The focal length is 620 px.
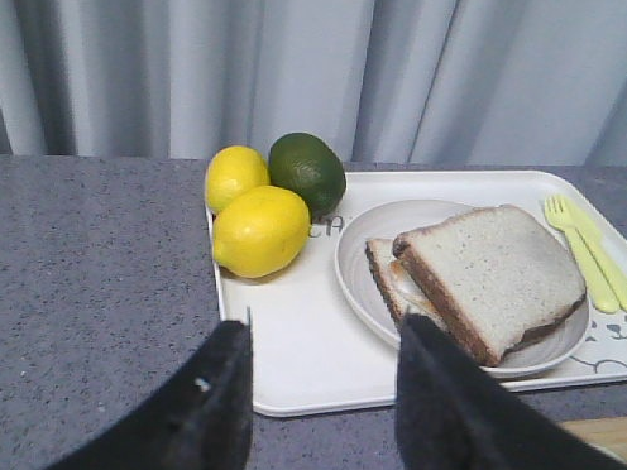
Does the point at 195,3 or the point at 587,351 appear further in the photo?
the point at 195,3

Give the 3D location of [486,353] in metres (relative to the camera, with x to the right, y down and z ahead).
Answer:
(0.112, 0.077, 0.406)

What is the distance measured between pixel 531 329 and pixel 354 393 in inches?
5.16

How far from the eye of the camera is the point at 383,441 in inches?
15.12

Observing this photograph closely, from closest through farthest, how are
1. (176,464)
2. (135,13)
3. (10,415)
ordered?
(176,464) < (10,415) < (135,13)

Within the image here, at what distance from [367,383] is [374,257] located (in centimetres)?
10.9

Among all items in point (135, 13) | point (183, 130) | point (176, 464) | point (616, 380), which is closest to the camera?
point (176, 464)

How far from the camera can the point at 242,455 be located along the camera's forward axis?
0.102 m

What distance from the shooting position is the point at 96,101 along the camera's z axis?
578 mm

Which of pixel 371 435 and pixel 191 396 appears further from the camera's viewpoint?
pixel 371 435

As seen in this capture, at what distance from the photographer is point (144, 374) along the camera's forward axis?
403 mm

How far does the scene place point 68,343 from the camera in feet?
1.365

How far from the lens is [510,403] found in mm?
82

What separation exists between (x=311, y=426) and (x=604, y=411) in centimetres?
20.7

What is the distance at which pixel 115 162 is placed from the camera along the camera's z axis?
58.8 centimetres

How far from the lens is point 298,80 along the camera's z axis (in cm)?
59.9

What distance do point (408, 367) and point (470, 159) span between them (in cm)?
65.5

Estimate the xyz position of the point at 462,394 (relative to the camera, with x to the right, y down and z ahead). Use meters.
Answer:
(0.020, 0.021, 0.084)

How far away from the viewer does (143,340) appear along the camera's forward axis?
42.4 cm

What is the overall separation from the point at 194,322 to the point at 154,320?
2.7 cm

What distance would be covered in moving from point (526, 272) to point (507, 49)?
29.1 cm

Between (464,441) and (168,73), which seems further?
(168,73)

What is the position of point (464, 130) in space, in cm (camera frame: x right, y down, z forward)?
(16.9, -11.7, 68.8)
